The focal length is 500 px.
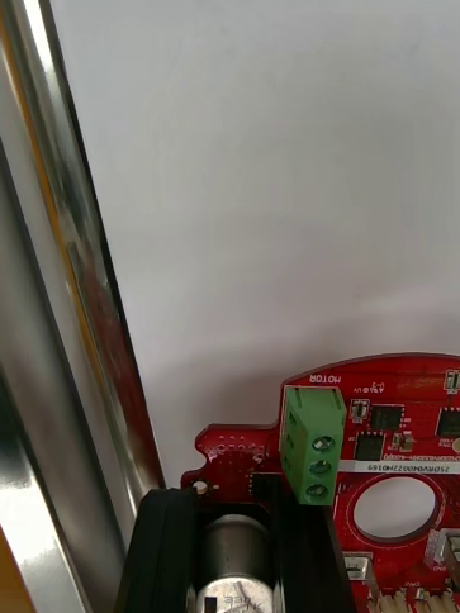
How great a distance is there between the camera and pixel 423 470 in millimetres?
109

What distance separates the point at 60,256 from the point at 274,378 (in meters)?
0.061

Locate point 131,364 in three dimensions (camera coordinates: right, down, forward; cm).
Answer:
(-2.4, 1.4, 12.2)

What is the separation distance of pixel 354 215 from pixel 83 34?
0.069 meters

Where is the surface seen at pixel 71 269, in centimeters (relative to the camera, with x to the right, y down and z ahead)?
(-3.4, -0.8, 10.8)

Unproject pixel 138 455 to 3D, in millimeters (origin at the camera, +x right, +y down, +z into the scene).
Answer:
(-23, 38, 131)

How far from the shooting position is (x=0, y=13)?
3.46 inches

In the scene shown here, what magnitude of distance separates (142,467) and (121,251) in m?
0.058

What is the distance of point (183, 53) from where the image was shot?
0.097 meters

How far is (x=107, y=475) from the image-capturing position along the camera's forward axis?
0.124 meters

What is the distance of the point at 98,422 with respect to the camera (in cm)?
12.0

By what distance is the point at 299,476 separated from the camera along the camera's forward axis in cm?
9.3

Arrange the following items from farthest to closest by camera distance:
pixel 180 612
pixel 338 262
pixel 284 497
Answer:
pixel 338 262 → pixel 284 497 → pixel 180 612

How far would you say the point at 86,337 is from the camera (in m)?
0.113

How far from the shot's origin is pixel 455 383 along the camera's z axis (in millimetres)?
101

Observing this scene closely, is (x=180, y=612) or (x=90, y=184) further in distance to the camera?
(x=90, y=184)

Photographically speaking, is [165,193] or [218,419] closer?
[165,193]

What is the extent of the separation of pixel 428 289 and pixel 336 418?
5.1cm

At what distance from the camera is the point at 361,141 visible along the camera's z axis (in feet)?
0.356

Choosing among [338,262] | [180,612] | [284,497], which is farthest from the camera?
[338,262]

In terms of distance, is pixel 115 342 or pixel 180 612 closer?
pixel 180 612

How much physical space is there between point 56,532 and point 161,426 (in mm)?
35

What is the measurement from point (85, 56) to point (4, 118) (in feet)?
0.066
